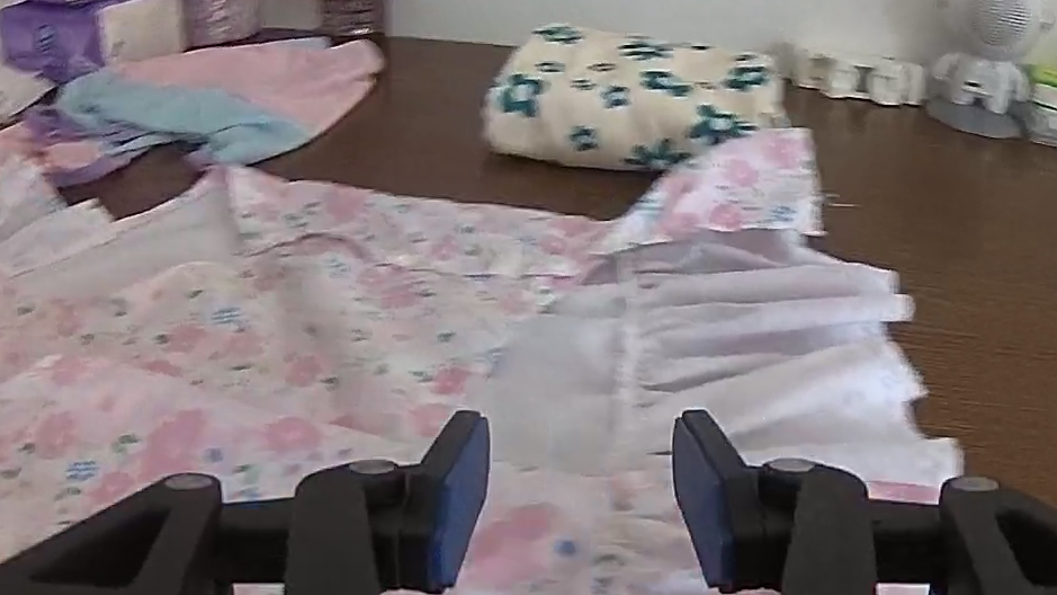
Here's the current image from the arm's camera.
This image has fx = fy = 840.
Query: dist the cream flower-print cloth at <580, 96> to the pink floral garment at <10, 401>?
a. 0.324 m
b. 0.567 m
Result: a.
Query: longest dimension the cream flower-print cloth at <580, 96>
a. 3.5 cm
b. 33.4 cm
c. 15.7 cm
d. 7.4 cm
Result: c.
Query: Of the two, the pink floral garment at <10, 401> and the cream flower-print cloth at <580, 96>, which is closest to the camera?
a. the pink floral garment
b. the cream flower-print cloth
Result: a.
